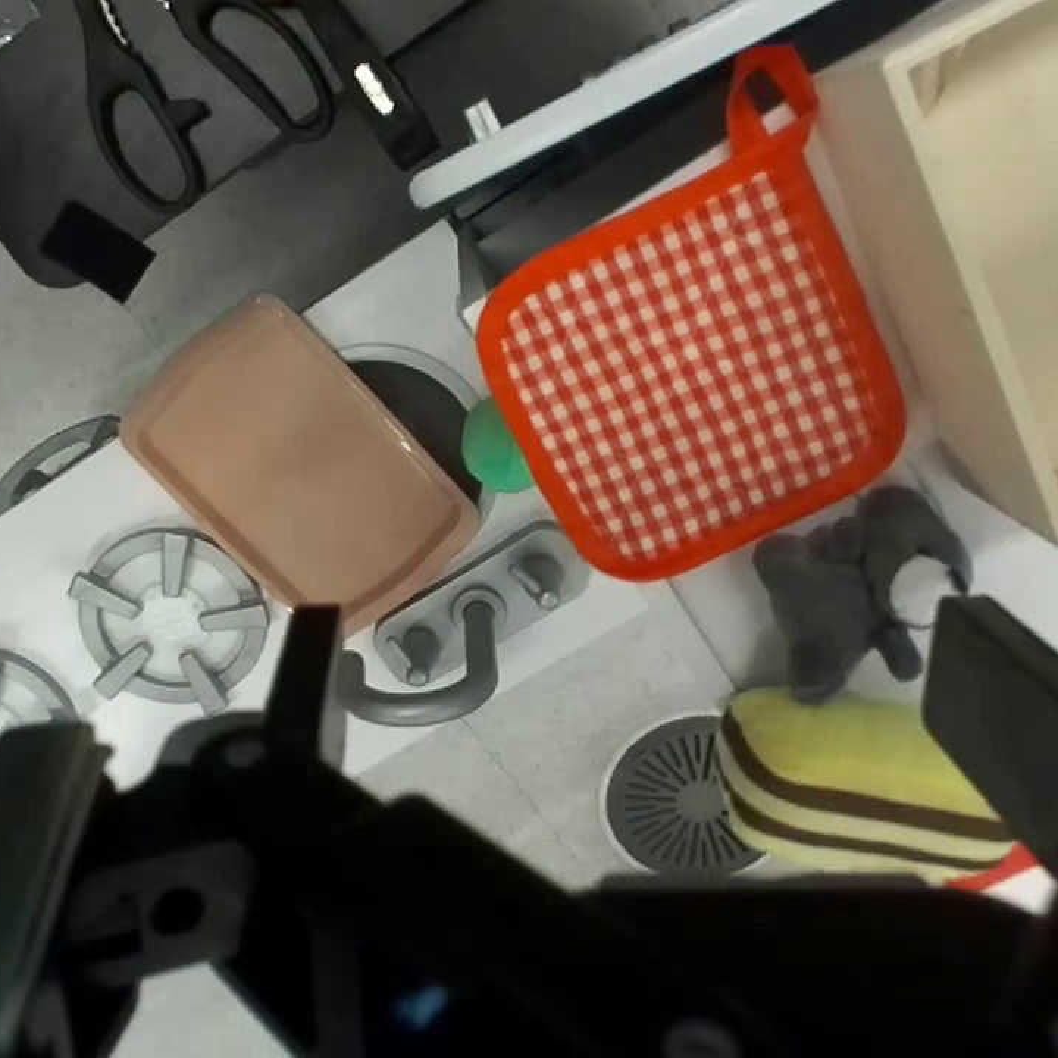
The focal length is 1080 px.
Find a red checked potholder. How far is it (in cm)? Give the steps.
Position in the image: (692, 384)
Endpoints: (501, 411), (844, 252)
Span in pixels = √((844 - 501)² + (411 - 252)²) = 378 px
Physical span ≈ 10.6 cm
Distance = focal length · physical span / span in pixels = 1080 · 10.6 / 378 = 30.3 cm
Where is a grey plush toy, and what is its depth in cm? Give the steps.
Position in the image: (830, 570)
Endpoints: (849, 517), (894, 675)
Span in pixels = √((894 - 849)² + (675 - 517)²) = 164 px
Physical span ≈ 4.8 cm
Distance = focal length · physical span / span in pixels = 1080 · 4.8 / 164 = 31.6 cm
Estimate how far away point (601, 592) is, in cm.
73.5
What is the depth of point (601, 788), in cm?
130.0
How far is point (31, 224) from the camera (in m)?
0.44
